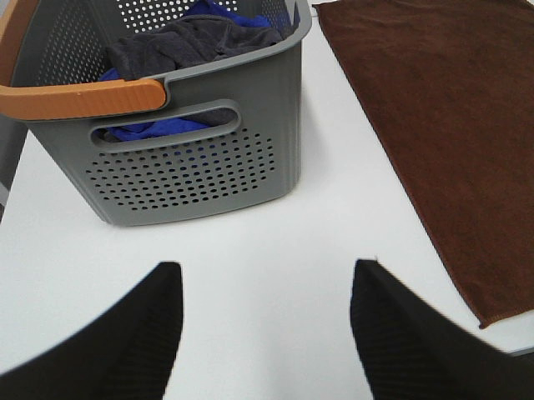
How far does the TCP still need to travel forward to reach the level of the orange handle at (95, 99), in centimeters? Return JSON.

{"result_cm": 19}

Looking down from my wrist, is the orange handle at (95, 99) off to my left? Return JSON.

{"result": true}

